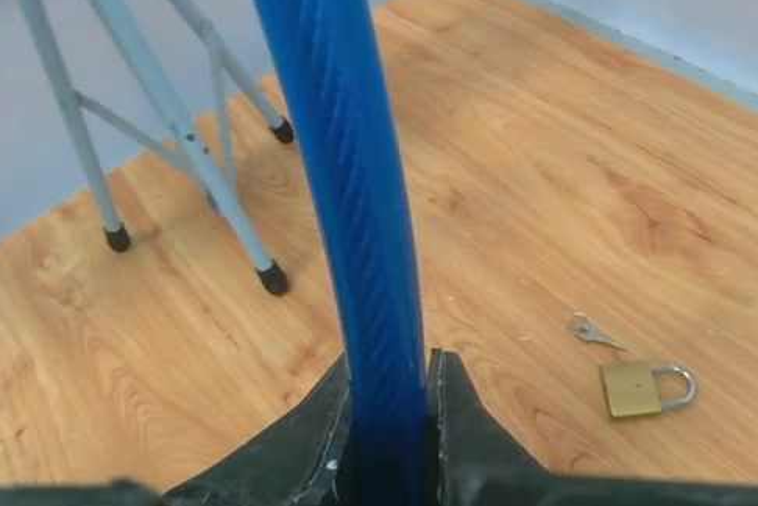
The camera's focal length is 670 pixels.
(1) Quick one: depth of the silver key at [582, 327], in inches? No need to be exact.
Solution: The camera is 19 inches from the silver key at [582, 327].
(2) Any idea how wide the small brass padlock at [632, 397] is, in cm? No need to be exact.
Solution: That'd be about 3 centimeters.
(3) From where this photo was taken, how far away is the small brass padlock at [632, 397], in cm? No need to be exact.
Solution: 43 centimeters, roughly.
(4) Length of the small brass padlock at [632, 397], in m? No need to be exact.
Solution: Roughly 0.06 meters at its longest.
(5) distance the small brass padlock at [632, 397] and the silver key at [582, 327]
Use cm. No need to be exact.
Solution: It's about 7 centimeters.
